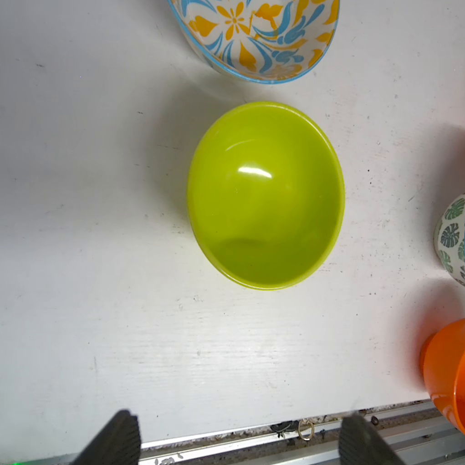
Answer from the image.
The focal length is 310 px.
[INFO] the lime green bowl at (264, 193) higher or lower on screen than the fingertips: higher
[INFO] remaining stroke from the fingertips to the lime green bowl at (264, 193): 17.2cm
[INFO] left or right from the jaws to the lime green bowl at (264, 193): right
